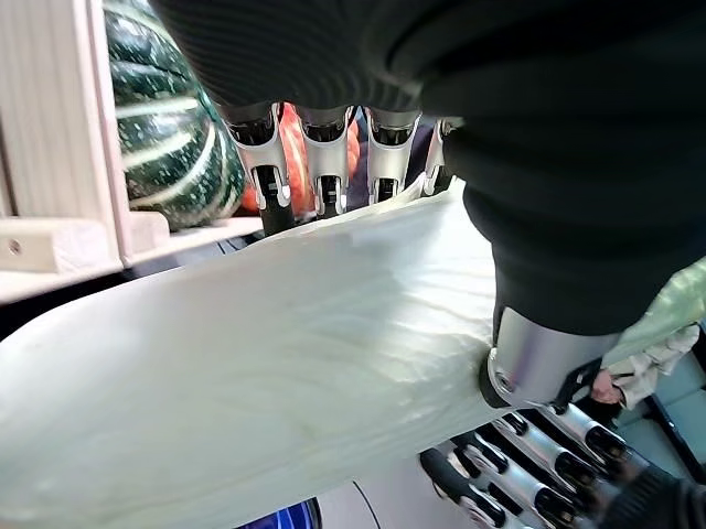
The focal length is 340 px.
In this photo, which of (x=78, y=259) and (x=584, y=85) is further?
(x=78, y=259)

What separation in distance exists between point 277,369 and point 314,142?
8.4 centimetres

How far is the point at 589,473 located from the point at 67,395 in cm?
21.7

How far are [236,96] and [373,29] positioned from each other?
0.04 meters

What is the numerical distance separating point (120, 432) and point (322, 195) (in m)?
0.11

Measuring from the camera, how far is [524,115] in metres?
0.05

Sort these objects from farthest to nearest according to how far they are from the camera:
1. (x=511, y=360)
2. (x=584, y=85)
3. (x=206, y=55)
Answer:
(x=511, y=360), (x=206, y=55), (x=584, y=85)

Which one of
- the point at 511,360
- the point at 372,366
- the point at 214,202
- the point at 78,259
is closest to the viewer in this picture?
the point at 511,360

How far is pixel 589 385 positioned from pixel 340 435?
7.0cm

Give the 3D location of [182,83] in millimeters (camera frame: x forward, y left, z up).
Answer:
(254, 129, 147)

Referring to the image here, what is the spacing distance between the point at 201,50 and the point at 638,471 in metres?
0.23

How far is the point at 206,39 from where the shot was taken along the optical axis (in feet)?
0.20

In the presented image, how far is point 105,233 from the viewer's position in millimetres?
195

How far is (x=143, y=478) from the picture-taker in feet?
0.32

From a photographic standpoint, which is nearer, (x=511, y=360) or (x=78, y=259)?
(x=511, y=360)

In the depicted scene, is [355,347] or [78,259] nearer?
[355,347]

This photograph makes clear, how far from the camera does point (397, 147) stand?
0.13m

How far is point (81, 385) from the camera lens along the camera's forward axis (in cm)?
11.4

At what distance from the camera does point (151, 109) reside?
0.783ft

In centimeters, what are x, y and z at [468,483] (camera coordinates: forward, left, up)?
(18.8, -5.9, -10.8)

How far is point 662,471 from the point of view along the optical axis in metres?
0.16

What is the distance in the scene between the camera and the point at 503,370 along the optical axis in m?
0.10

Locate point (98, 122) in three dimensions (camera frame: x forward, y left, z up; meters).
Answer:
(0.201, 0.151, 0.094)
